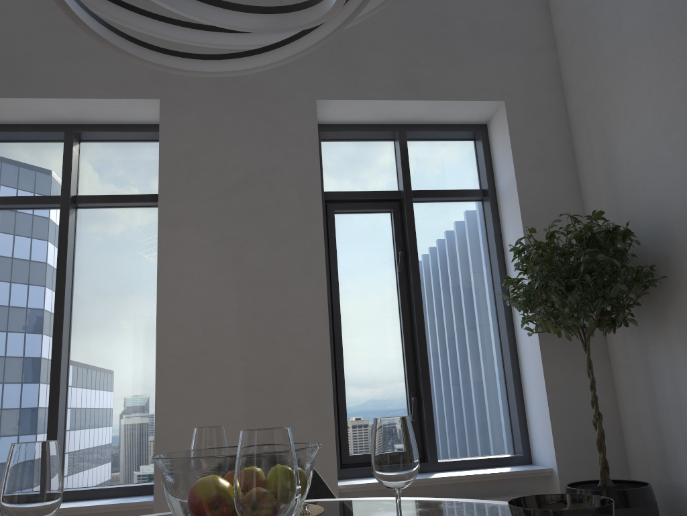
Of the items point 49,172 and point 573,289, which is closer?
point 573,289

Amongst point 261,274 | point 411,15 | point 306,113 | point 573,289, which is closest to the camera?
point 573,289

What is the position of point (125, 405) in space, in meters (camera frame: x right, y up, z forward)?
(-1.37, -0.93, 3.74)

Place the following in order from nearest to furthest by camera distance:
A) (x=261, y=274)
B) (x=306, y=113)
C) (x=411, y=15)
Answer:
(x=261, y=274)
(x=306, y=113)
(x=411, y=15)

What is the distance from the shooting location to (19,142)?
13.4 ft

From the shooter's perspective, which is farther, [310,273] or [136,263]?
[136,263]

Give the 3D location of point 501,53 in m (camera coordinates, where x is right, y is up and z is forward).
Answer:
(1.11, 1.44, 4.19)

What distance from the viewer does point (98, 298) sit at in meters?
3.88

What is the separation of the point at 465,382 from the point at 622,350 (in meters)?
1.01

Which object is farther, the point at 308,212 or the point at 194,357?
the point at 308,212

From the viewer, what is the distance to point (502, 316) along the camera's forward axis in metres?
4.09

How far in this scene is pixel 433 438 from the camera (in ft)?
12.4

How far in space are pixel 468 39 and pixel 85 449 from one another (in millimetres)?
3696

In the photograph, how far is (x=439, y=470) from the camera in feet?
12.3

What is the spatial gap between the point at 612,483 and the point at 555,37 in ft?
9.83

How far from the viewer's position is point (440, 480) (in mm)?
3461

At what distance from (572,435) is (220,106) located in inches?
117

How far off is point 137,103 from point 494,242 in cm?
258

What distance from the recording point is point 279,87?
391 centimetres

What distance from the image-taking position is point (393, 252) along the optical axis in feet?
13.8

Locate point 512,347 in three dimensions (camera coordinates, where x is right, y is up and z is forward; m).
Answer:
(1.14, -0.60, 4.01)

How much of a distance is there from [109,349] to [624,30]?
3.69 meters

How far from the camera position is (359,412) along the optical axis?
3900mm
